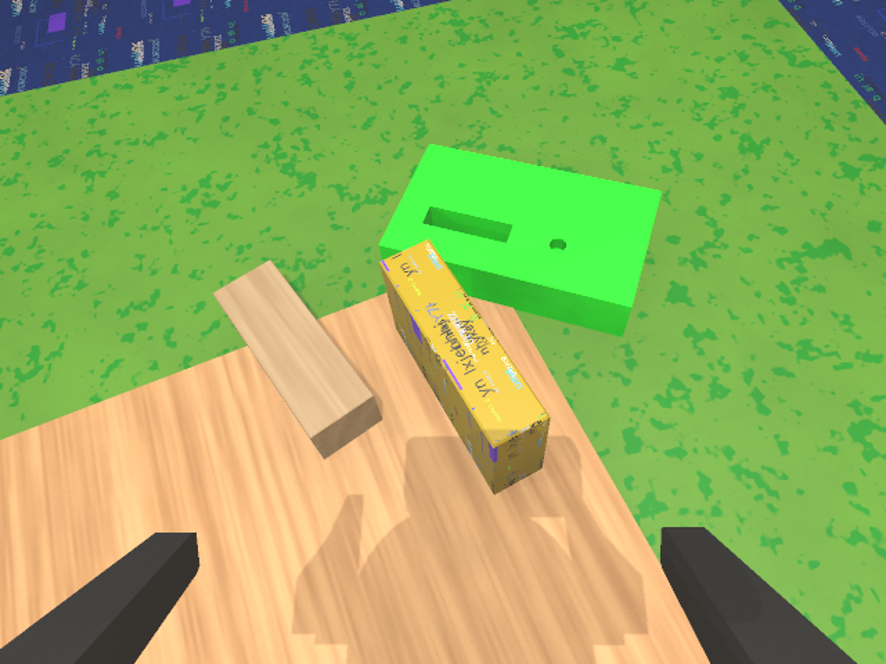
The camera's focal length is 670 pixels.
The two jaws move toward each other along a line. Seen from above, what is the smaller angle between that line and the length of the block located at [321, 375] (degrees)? 54
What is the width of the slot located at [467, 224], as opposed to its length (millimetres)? 11
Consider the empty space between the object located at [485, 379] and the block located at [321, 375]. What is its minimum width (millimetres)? 24
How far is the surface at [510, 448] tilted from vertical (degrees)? 0
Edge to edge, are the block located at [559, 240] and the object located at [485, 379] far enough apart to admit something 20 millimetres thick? No
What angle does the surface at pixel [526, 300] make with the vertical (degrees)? 0
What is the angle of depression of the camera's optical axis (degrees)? 59
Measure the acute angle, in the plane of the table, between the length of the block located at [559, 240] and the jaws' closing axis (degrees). 20
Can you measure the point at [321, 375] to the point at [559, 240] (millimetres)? 118
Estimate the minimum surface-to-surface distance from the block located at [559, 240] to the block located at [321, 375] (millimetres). 42
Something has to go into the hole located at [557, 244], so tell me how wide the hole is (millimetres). 7
